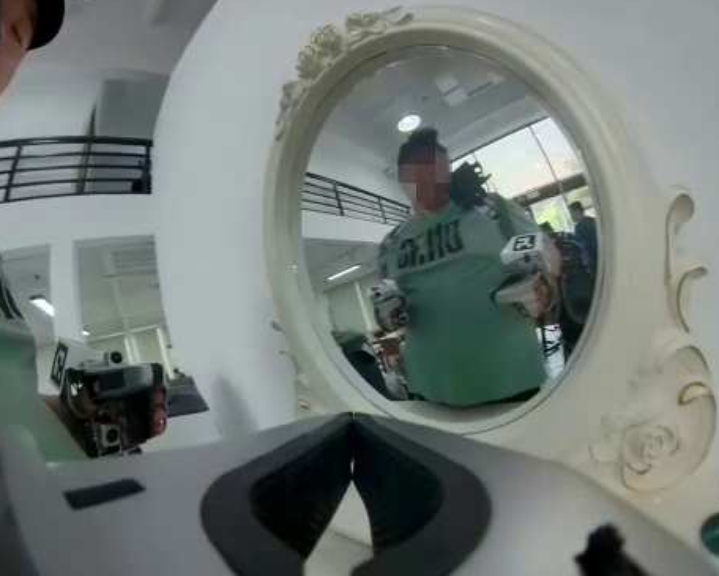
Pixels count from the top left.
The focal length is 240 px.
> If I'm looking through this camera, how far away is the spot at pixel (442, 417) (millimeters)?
315 millimeters
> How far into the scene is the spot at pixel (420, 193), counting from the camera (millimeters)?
312 millimeters
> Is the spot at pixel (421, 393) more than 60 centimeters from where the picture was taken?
No
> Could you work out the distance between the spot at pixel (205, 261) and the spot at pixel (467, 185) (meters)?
0.878 meters
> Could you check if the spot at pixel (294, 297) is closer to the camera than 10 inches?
No
